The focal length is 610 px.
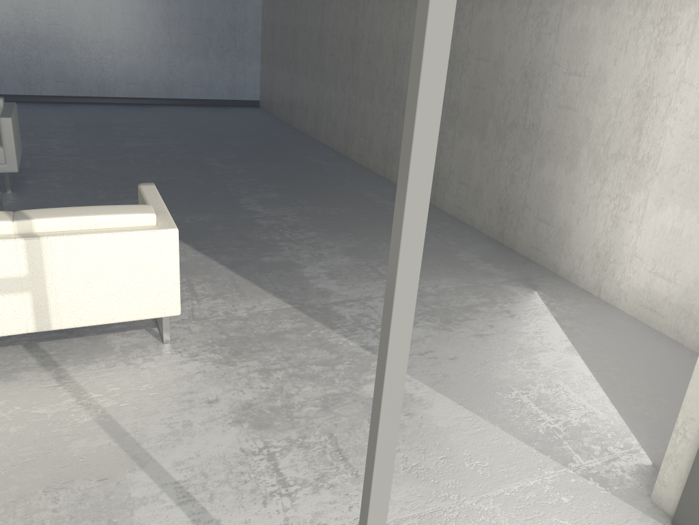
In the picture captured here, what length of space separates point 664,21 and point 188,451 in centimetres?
325

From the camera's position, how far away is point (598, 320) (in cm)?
357

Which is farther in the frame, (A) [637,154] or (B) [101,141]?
(B) [101,141]

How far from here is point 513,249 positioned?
4.61 meters

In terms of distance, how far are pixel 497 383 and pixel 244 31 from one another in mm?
8420

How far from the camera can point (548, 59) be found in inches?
162

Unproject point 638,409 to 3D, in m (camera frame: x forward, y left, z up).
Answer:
(2.74, -1.31, -0.67)

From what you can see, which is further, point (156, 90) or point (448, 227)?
point (156, 90)

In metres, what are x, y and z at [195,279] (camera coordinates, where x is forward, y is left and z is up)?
(3.65, 0.93, -0.10)

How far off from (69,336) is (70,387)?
17.6 inches

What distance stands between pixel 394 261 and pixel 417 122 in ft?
0.83

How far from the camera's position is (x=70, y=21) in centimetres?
868

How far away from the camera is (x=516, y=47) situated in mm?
4387

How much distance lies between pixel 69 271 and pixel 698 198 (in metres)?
3.14

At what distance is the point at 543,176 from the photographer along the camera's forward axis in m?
4.25

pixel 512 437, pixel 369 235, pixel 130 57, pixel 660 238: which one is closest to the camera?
pixel 512 437

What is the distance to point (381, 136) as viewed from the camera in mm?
6371

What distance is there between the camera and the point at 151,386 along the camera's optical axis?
8.54ft

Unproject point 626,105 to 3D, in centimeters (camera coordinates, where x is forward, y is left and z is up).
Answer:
(357, -163, 92)

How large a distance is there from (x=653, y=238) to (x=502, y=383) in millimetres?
1398

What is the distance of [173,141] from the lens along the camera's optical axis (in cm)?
722

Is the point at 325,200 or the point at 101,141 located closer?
the point at 325,200

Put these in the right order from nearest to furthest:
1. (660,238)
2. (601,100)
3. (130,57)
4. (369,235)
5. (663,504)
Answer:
1. (663,504)
2. (660,238)
3. (601,100)
4. (369,235)
5. (130,57)
